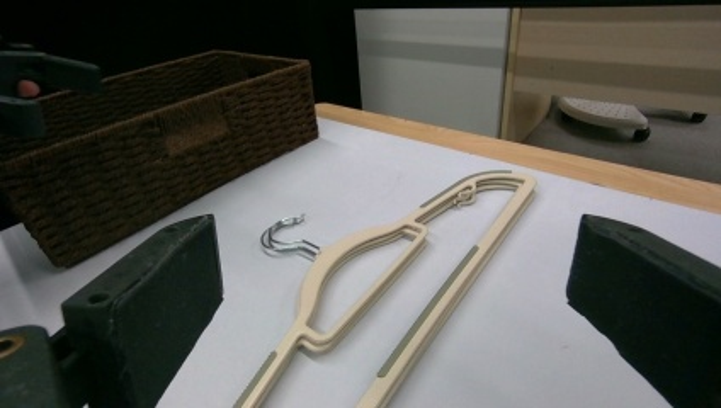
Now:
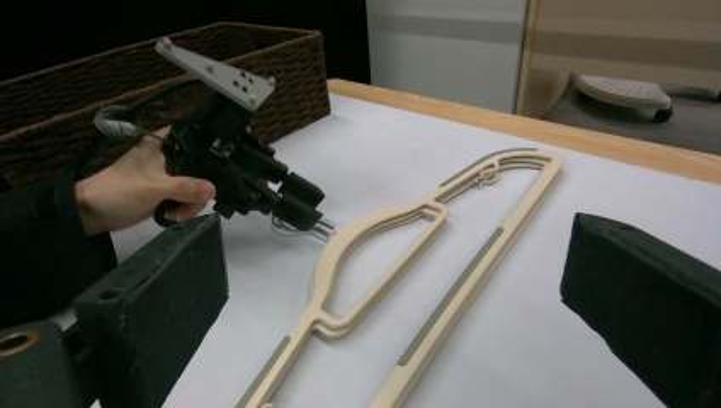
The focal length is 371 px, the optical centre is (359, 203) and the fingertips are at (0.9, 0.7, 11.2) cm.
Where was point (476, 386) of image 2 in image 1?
[451, 395]
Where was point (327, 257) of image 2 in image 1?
[313, 276]
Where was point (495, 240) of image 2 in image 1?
[471, 258]
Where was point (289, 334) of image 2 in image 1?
[276, 349]
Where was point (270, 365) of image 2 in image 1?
[257, 380]
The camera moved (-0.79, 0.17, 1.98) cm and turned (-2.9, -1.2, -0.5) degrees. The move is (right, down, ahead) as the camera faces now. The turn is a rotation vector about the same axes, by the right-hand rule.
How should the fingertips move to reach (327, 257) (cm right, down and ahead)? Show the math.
Same point in image 1: (313, 276)
Lens distortion: small
With the camera's turn undone = (313, 276) rotated by (2.9, 1.2, 0.5) degrees = (321, 256)
Shift in x = 321 - 327 = -6 px, too small to triangulate
Depth by eye ~ 31.4 cm
Right of the camera = (x - centre x) * depth / focal length = (327 - 359) * 31.4 / 371 = -2.7 cm
Down from the camera = (y - centre y) * depth / focal length = (257 - 203) * 31.4 / 371 = 4.6 cm
From the fingertips = (right, down, depth) - fingertips = (-2.7, 4.6, 31.4) - (0.9, 0.7, 11.2) = (-3.6, 3.9, 20.2) cm
Between the fingers? no
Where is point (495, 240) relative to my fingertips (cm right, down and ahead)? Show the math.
Same point in image 1: (471, 258)
Lens distortion: small
With the camera's turn undone = (471, 258) rotated by (2.9, 1.2, 0.5) degrees = (478, 240)
Shift in x = 478 - 495 = -17 px
Pixels from centre = 478 - 359 = 119 px
Depth = (focal length * move right - pixels from centre * move ahead) / shift = (371 * (-0.79) - 119 * 1.98) / (-17) = (-293.09 - 235.62) / (-17) = -528.71 / (-17) = 31.1 cm
Right of the camera = (x - centre x) * depth / focal length = (495 - 359) * 31.1 / 371 = 11.4 cm
Down from the camera = (y - centre y) * depth / focal length = (240 - 203) * 31.1 / 371 = 3.1 cm
From the fingertips = (right, down, depth) - fingertips = (11.4, 3.1, 31.1) - (0.9, 0.7, 11.2) = (10.5, 2.4, 19.9) cm
Between the fingers? no
